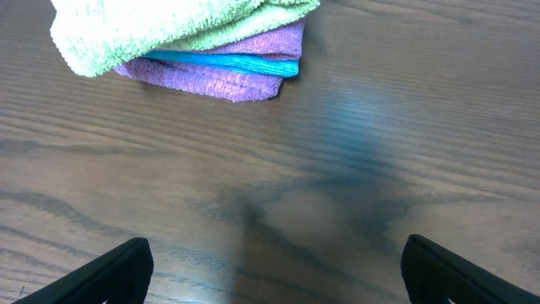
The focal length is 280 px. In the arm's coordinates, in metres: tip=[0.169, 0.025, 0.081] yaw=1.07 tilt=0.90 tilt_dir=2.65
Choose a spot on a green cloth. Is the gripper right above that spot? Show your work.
Green cloth: pixel (105, 30)
Where the gripper would land: (270, 265)
Offset right in the image ≈ -0.101 m
Offset up in the image ≈ 0.124 m
Image right, in the arm's axes = (cos(yaw), sin(yaw)) = (cos(1.07), sin(1.07)) = (0.480, 0.877)
Image up, in the arm's axes = (-sin(yaw), cos(yaw)) = (-0.877, 0.480)
Move = offset right * image right + offset up * image up = -0.101 * (0.480, 0.877) + 0.124 * (-0.877, 0.480) = (-0.157, -0.029) m
Goal = tip + move = (0.169, 0.025) + (-0.157, -0.029) = (0.012, -0.004) m
Distance to move = sqrt((-0.157)^2 + (-0.029)^2) = 0.160 m
Lined up (within 0.02 m)? 0.160 >= 0.02, so no
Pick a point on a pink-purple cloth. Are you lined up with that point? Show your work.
Pink-purple cloth: pixel (205, 80)
Where the gripper would land: (270, 265)
Offset right in the image ≈ -0.058 m
Offset up in the image ≈ 0.145 m
Image right, in the arm's axes = (cos(yaw), sin(yaw)) = (cos(1.07), sin(1.07)) = (0.480, 0.877)
Image up, in the arm's axes = (-sin(yaw), cos(yaw)) = (-0.877, 0.480)
Move = offset right * image right + offset up * image up = -0.058 * (0.480, 0.877) + 0.145 * (-0.877, 0.480) = (-0.155, 0.019) m
Goal = tip + move = (0.169, 0.025) + (-0.155, 0.019) = (0.014, 0.044) m
Distance to move = sqrt((-0.155)^2 + 0.019^2) = 0.156 m
Lined up (within 0.02 m)? 0.156 >= 0.02, so no
